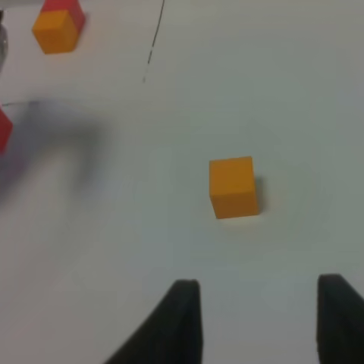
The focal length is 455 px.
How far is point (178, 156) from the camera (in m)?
0.476
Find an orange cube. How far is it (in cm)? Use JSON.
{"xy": [233, 187], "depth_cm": 39.0}
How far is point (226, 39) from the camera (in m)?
0.599
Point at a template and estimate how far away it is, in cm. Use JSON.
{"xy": [59, 26], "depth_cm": 58.9}
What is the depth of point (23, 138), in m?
0.522
